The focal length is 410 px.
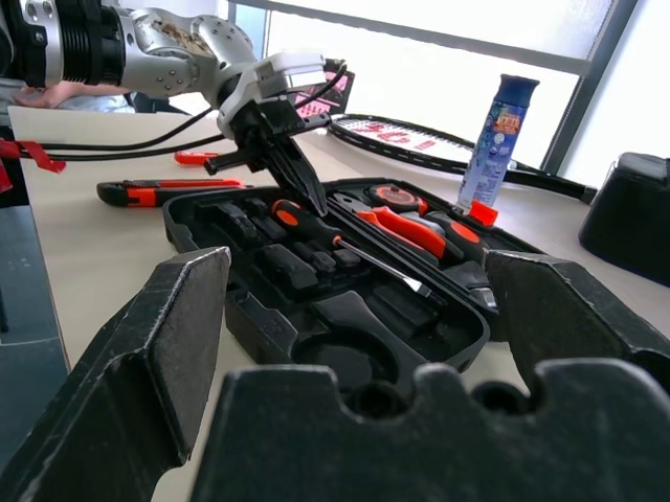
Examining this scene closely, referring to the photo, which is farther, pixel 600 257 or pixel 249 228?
pixel 600 257

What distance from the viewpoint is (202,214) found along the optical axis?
0.343 metres

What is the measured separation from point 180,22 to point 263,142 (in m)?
0.117

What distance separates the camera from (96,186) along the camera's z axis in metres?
0.359

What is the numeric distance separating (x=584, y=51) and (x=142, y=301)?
107.0cm

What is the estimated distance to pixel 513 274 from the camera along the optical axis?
90 millimetres

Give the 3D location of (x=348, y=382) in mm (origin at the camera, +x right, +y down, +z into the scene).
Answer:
(10, 73, 218)

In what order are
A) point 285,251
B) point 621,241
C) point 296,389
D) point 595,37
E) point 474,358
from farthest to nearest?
point 595,37
point 621,241
point 285,251
point 474,358
point 296,389

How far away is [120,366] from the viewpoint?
5.8 centimetres

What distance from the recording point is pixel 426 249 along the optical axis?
350 millimetres

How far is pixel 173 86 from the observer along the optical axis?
332 mm

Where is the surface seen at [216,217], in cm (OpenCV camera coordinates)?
(-9.4, -2.4, 34.5)

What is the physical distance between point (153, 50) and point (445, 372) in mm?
335

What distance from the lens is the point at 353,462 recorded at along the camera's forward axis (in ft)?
0.134

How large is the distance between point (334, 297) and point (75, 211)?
234 millimetres

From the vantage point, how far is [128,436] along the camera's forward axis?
0.197 ft

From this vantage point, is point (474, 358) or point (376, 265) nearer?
point (474, 358)

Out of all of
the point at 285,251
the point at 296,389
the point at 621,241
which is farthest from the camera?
the point at 621,241

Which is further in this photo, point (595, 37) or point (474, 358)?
point (595, 37)

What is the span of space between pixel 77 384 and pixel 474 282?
0.991 ft

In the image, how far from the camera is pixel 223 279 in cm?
10.2

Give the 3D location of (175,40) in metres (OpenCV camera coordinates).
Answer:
(-0.118, -0.157, 0.316)

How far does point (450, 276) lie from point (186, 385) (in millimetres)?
277
